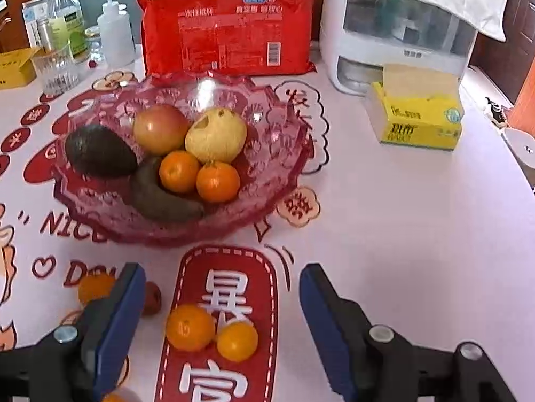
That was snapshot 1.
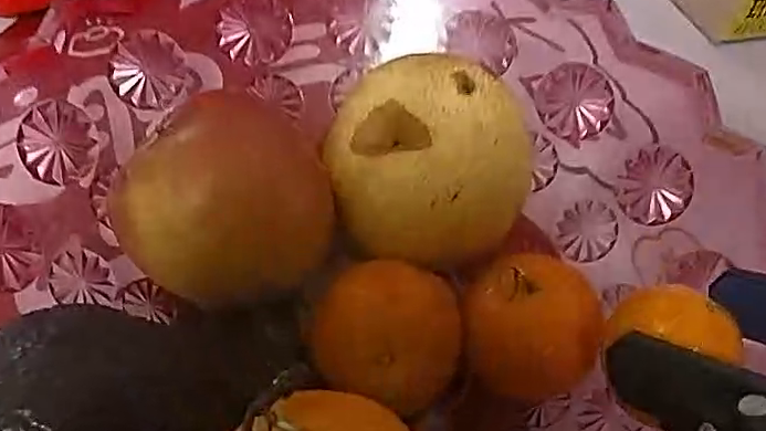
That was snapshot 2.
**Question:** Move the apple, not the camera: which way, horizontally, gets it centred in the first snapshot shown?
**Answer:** Right.

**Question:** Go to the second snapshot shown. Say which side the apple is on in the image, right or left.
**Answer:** Left.

